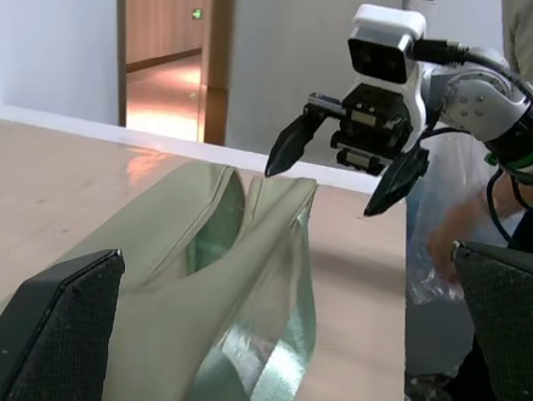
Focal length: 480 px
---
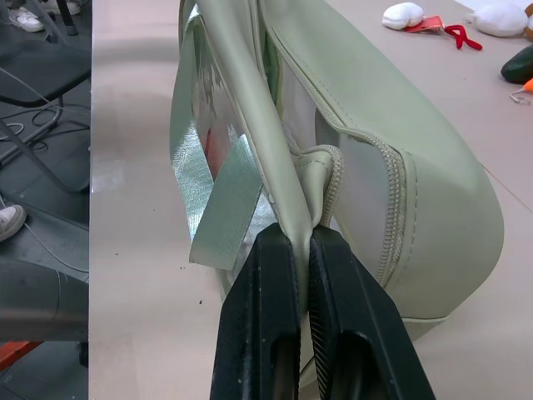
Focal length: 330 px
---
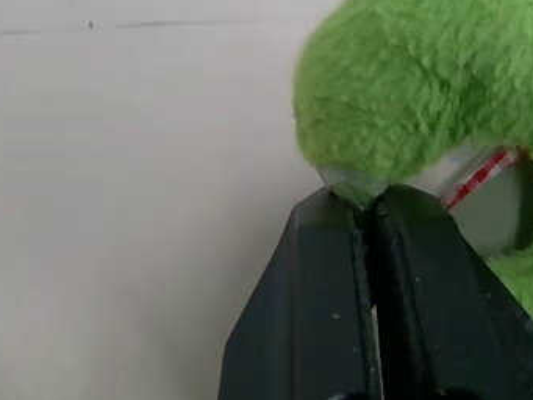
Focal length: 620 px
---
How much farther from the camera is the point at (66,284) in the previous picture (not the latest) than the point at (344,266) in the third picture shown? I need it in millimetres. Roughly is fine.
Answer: 370 millimeters
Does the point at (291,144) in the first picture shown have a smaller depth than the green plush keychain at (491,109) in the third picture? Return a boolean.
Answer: False
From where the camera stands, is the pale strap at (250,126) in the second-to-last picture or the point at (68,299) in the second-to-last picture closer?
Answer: The pale strap at (250,126) in the second-to-last picture
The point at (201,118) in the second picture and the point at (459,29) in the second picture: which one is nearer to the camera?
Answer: The point at (201,118) in the second picture
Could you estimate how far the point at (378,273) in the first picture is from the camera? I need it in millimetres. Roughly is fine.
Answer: Roughly 505 millimeters
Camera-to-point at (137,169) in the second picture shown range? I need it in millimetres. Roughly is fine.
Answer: Roughly 305 millimeters
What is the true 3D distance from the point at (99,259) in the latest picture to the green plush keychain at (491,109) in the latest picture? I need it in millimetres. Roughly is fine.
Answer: Roughly 150 millimeters
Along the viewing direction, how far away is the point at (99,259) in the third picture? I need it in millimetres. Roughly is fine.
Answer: Roughly 202 millimeters
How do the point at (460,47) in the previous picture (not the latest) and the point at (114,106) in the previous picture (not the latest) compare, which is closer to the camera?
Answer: The point at (114,106) in the previous picture (not the latest)
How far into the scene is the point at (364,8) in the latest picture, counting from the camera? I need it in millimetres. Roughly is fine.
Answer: Roughly 81 millimeters
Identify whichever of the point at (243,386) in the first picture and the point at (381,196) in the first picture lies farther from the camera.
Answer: The point at (381,196) in the first picture
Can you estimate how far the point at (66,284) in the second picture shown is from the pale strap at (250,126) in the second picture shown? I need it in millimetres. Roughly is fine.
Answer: Roughly 453 millimeters
